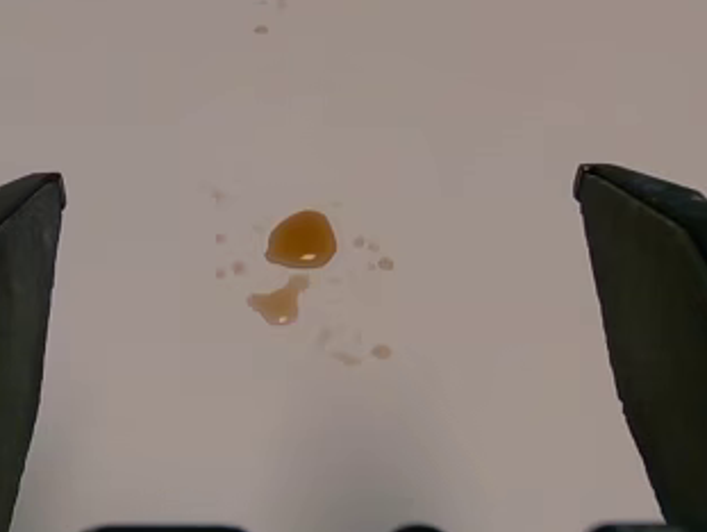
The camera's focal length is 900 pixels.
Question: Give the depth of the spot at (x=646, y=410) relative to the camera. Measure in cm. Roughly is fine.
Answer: roughly 11 cm

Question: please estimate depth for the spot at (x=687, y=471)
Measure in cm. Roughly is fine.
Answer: roughly 10 cm

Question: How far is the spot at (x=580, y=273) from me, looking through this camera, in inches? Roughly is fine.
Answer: roughly 10 in

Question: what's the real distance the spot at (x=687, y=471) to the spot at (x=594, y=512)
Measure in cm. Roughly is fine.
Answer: roughly 12 cm

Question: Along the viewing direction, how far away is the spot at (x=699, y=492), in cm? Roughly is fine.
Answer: roughly 10 cm

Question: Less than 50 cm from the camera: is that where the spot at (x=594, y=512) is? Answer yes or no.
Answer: yes

